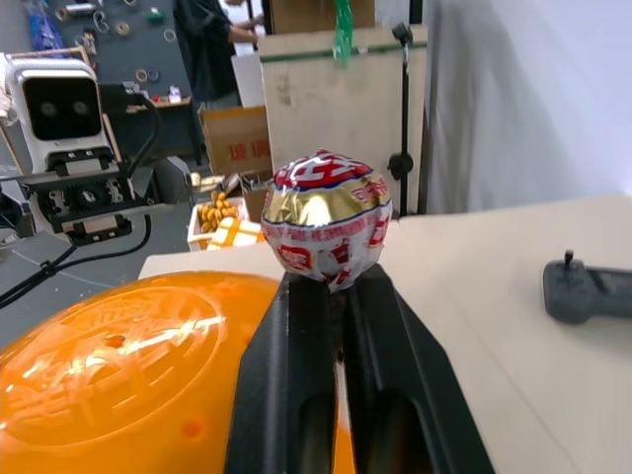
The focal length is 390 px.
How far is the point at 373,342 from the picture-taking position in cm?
6.5

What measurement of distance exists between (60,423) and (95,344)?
0.03 m

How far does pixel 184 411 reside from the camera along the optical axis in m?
0.10

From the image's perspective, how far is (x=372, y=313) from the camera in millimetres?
68

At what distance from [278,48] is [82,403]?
907mm

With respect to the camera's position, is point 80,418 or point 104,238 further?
point 104,238

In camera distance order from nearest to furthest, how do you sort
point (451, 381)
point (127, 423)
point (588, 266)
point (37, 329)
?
point (451, 381), point (127, 423), point (37, 329), point (588, 266)

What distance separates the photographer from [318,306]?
0.07m

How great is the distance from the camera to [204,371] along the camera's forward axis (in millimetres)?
106

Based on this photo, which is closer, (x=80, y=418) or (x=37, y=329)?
(x=80, y=418)

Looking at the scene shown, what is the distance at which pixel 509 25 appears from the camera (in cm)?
85.0

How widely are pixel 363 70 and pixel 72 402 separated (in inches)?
37.27

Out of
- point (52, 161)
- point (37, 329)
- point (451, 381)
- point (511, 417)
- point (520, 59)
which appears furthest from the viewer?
point (520, 59)

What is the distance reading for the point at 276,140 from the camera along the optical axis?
963 mm

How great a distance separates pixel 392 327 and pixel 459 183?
1.06m

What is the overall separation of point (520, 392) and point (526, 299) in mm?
145

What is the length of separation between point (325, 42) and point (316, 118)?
6.60 inches

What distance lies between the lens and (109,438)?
0.10 metres

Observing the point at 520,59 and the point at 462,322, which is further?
the point at 520,59

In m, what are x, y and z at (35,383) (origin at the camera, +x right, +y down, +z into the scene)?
(-0.080, 0.042, 0.111)

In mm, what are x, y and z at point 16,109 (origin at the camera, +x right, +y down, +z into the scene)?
(-171, -74, 223)

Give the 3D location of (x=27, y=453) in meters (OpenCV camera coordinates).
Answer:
(-0.070, 0.054, 0.095)

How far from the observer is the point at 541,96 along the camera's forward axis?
2.686 feet
